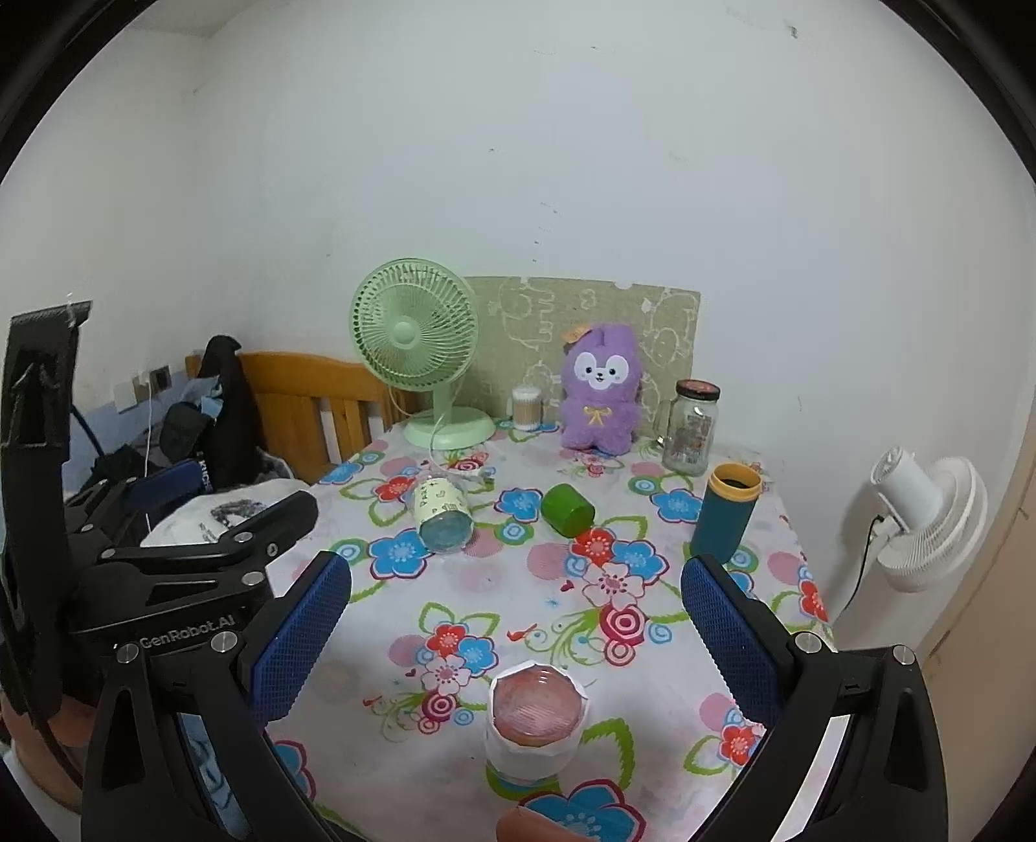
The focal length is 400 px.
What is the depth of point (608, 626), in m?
0.333
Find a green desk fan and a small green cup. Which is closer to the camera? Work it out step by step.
Green desk fan: pixel (421, 350), depth ≈ 57.1 cm
Small green cup: pixel (568, 508), depth ≈ 44.4 cm
Comparison: 44.4 < 57.1
Closer to the camera: small green cup
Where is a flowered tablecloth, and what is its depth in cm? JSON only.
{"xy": [551, 583], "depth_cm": 39.2}
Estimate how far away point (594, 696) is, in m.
0.267
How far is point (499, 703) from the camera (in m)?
0.198
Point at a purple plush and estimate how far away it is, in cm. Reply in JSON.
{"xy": [599, 388], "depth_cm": 63.2}
